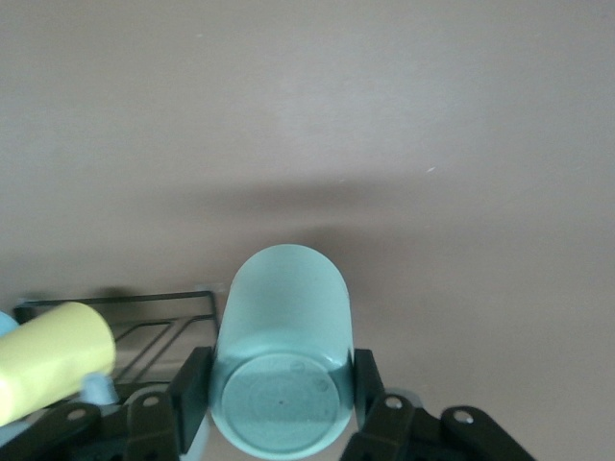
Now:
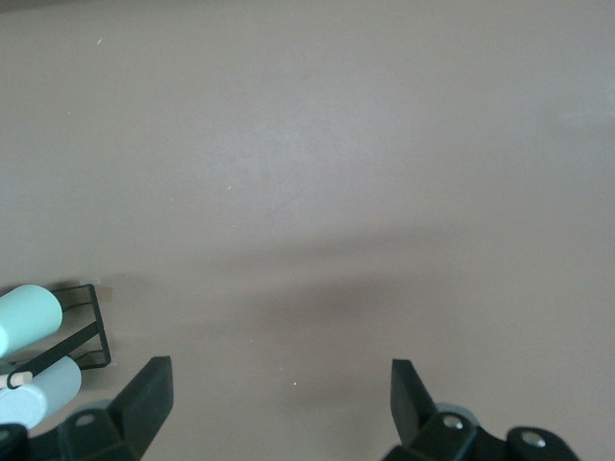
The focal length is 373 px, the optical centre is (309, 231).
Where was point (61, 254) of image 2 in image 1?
[173, 246]
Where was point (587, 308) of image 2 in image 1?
out of view
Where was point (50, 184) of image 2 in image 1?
[163, 143]
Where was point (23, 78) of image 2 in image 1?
out of view
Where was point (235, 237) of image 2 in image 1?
[430, 242]
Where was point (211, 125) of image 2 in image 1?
[420, 66]
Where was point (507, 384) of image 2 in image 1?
out of view
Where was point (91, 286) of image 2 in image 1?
[210, 293]
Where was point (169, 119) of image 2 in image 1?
[354, 52]
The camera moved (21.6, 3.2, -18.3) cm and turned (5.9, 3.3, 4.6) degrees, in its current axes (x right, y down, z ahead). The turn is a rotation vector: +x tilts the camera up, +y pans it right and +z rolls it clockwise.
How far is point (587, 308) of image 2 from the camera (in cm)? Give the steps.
Match in image 1: out of view, so can't triangulate
Depth ~ 59.5 cm
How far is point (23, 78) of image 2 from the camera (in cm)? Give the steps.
Match in image 1: out of view, so can't triangulate
Depth ~ 53.2 cm
